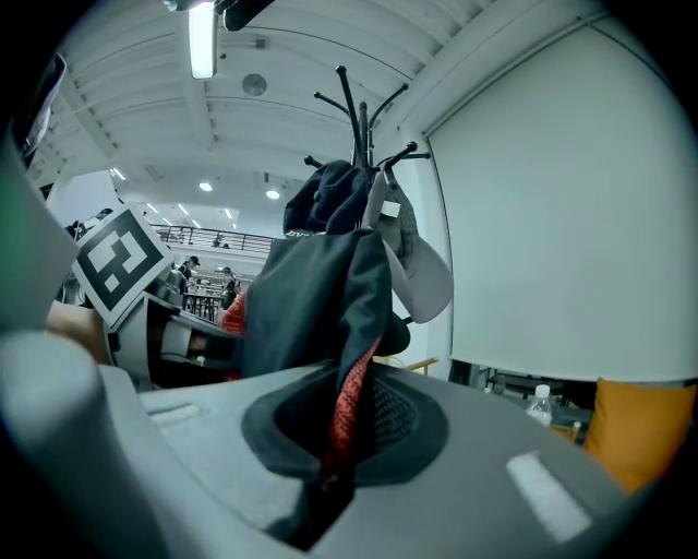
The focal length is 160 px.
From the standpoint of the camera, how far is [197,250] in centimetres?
539.3

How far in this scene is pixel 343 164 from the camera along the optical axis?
28.0 cm

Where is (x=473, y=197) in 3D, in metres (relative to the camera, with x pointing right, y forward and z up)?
(0.766, 0.817, 0.502)

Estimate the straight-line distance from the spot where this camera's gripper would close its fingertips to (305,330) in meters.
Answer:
0.03

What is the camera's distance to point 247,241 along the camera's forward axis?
6.38 meters

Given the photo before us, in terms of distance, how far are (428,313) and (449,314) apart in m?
0.87

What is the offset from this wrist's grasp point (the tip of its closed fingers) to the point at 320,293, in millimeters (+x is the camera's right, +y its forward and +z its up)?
(-13, 2, 43)

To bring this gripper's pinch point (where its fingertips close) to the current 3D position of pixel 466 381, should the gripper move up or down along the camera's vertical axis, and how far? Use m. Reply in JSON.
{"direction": "down", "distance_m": 0.678}

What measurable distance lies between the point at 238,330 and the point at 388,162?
14.99 inches

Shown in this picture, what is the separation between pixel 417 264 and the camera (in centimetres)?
27.5

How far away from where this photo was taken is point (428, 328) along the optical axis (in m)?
0.83

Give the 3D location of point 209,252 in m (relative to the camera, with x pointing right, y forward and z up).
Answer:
(-5.862, 5.620, 1.057)

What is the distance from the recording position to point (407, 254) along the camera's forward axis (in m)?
0.29

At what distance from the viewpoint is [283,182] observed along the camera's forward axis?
5014 mm

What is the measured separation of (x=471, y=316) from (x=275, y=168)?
247.7 cm

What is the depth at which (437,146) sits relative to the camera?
3.496 feet

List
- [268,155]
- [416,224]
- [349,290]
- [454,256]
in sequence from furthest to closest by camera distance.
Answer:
[268,155], [454,256], [416,224], [349,290]

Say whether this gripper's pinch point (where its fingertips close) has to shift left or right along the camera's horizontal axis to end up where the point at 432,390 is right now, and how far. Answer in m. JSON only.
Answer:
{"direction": "right", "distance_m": 0.047}

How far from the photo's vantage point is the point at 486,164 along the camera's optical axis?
708mm

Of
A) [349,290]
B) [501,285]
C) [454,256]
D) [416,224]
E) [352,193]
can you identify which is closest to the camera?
[349,290]

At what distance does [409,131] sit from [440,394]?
178.1 cm

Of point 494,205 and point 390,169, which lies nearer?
point 390,169

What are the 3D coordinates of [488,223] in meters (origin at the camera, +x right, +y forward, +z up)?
(0.773, 0.738, 0.307)

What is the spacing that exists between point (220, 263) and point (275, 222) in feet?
9.51

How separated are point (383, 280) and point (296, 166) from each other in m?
2.38

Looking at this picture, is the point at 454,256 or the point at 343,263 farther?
the point at 454,256

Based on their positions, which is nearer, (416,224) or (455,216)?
(416,224)
